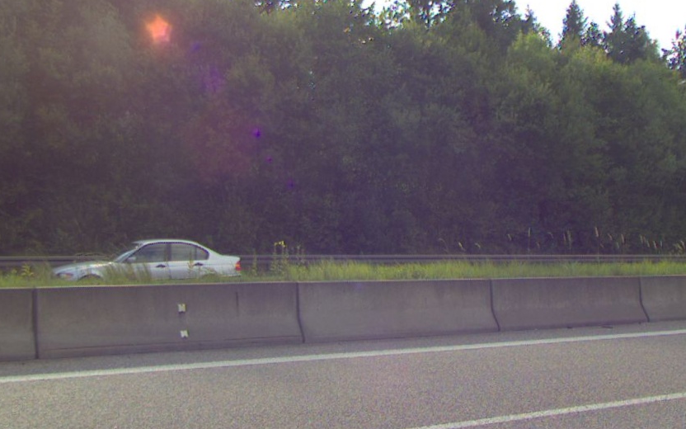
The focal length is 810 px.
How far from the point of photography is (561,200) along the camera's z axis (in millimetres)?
47120

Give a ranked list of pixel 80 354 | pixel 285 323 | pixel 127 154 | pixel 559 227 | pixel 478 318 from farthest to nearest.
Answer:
pixel 559 227 > pixel 127 154 > pixel 478 318 > pixel 285 323 > pixel 80 354

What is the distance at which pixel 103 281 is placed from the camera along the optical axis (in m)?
10.0

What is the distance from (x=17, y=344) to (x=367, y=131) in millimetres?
28997

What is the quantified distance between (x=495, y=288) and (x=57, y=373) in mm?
7388

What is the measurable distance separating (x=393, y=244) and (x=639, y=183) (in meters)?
18.6

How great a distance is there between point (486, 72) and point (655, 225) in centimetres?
1346

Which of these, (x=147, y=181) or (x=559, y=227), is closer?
(x=147, y=181)

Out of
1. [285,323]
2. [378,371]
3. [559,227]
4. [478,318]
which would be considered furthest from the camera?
[559,227]

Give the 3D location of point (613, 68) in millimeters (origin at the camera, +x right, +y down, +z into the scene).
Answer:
(16151, -8351, 49008)

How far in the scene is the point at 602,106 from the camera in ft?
161

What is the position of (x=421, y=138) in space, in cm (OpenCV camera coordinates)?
(365, -338, 3788)

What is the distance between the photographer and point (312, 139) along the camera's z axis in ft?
124

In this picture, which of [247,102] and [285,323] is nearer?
[285,323]

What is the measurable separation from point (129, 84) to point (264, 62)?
5857 millimetres

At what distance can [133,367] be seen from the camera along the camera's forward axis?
8634 millimetres

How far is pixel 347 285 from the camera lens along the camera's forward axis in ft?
38.6

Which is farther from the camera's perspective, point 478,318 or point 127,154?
point 127,154

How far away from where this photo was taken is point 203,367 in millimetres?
8698

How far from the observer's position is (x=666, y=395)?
295 inches

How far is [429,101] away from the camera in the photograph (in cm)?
3783

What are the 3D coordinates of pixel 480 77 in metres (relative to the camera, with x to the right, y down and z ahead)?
(7.34, -7.07, 44.00)

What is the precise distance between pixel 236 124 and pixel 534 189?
15875mm
